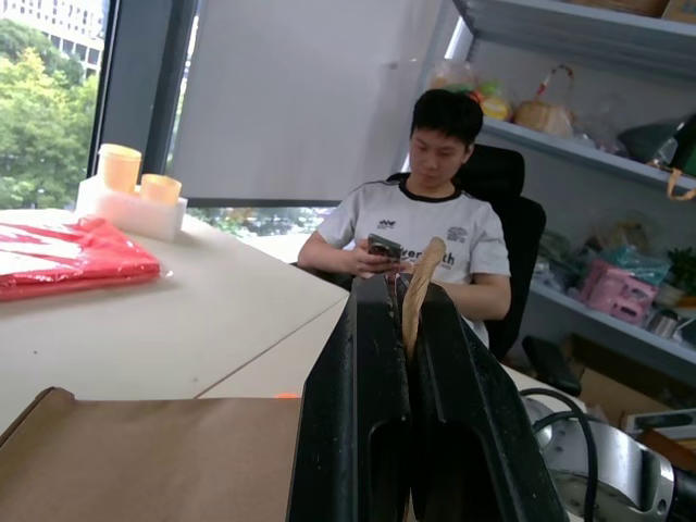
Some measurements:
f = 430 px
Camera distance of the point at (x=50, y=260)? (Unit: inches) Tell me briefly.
Maybe 18.0 in.

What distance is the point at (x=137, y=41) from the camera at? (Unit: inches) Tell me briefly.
38.0 in, roughly.

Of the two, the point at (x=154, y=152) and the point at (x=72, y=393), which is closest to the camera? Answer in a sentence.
The point at (x=72, y=393) is in front.

